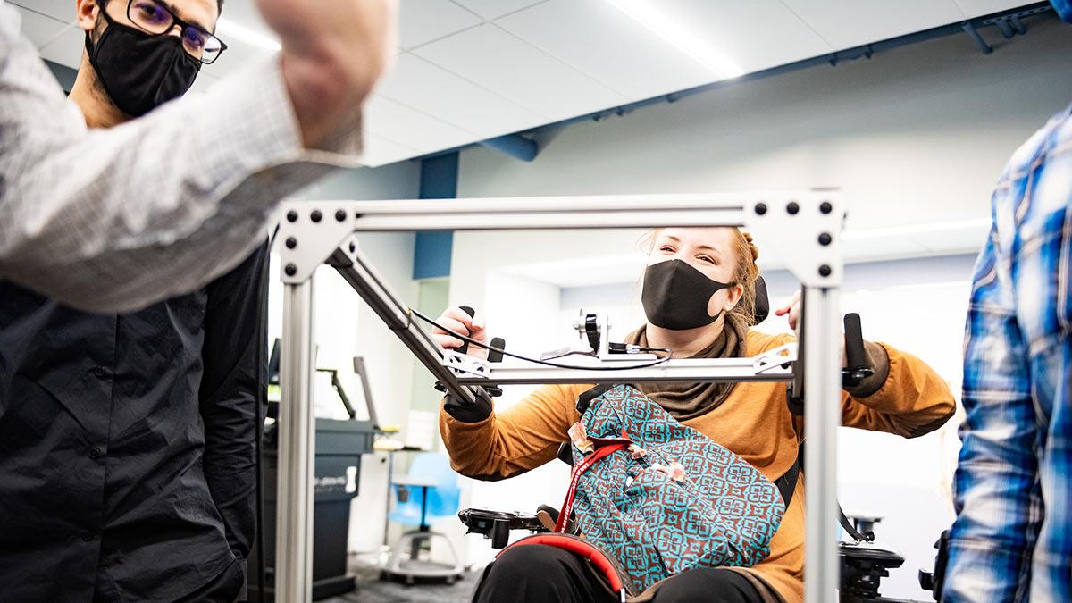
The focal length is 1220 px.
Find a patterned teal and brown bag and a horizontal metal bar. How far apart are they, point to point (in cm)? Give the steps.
Patterned teal and brown bag: pixel (664, 490), depth ≈ 168.5 cm
Horizontal metal bar: pixel (572, 204), depth ≈ 134.1 cm
Gap in the image plane ≈ 39.5 cm
Depth gap = 168.5 − 134.1 = 34.4 cm
Distance = √(gap in the image plane² + depth gap²) = √(39.5² + 34.4²) = 52.4 cm
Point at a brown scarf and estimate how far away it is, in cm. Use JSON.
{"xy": [697, 391], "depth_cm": 188.9}
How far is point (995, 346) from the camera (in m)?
1.26
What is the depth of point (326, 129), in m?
0.94
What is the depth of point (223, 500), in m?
1.51
